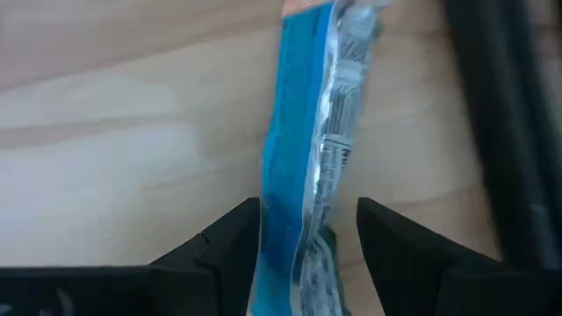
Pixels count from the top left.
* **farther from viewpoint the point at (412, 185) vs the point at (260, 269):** The point at (412, 185).
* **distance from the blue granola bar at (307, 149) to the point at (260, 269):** 1.9 inches.
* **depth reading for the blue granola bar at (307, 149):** 3.8 inches.
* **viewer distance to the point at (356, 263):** 5.1 inches.
